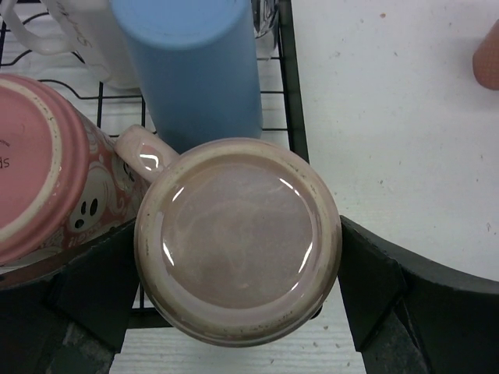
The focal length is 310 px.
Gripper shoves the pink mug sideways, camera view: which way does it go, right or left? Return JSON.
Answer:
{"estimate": "left"}
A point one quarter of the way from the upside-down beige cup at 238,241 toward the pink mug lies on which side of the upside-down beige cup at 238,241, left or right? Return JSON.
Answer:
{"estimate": "left"}
